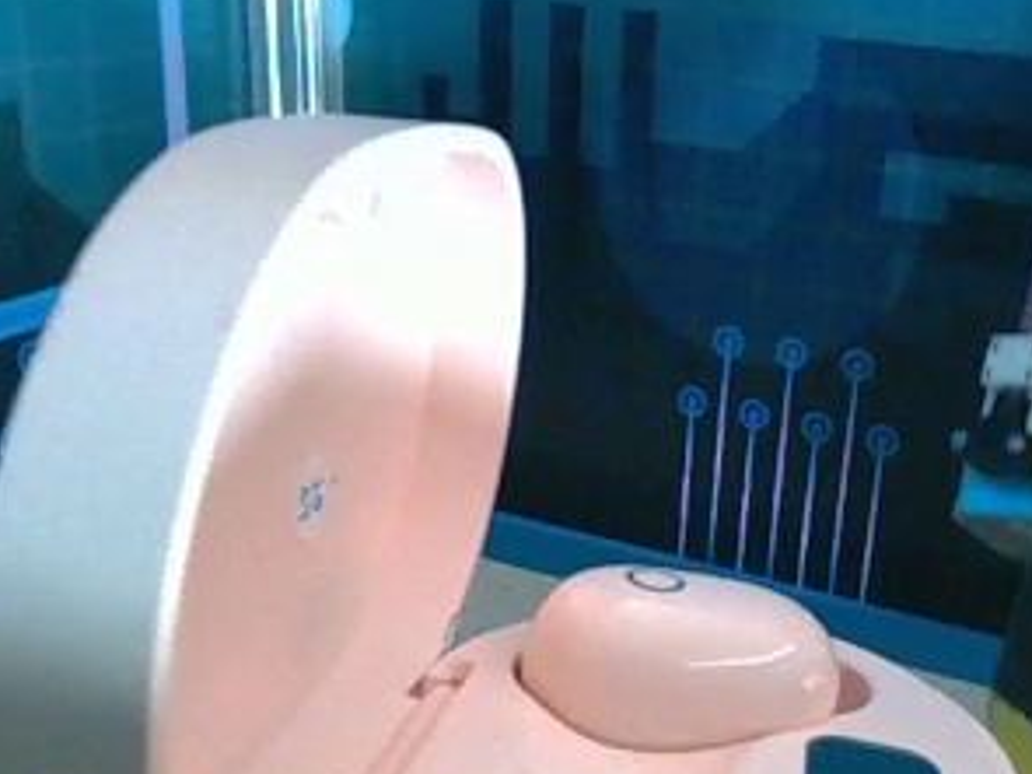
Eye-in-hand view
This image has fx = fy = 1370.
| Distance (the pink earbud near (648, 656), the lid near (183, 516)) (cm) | 3.9 |
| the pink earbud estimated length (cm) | 2.0 |
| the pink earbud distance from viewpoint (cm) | 8.5 |
